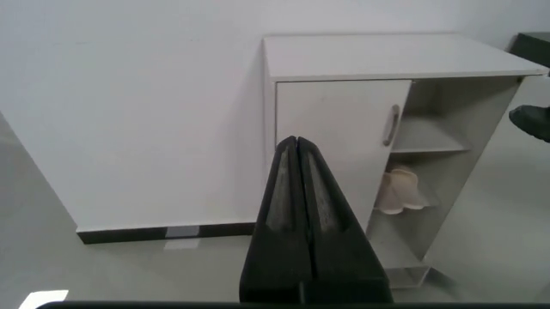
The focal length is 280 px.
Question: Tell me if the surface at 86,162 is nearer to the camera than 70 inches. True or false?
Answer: true

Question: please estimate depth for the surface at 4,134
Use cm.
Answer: Looks like 143.0 centimetres.

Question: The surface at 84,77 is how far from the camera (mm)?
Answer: The depth is 644 millimetres.

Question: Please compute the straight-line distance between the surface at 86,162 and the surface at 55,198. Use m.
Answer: Estimated: 0.521 metres.

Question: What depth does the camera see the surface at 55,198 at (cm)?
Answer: 112.9 centimetres.

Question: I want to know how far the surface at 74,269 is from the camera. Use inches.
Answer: The depth is 36.0 inches.

